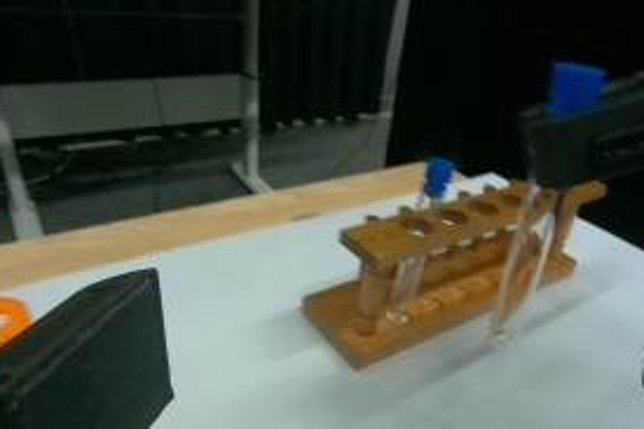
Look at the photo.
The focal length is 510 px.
Rebuilding this photo as paper cutout layers, should the test tube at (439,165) be placed behind the blue cap at (577,78)? Yes.
Using pixel coordinates with the origin at the top-left corner, does the blue cap at (577,78) have a smaller x value than the test tube? No.
For a person facing the camera, which one is on their left, the test tube or the blue cap at (577,78)? The blue cap.
Which direction should the blue cap at (577,78) be pushed, away from the camera or toward the camera, so it ends up the same distance from the lens as the test tube? Away from the camera.
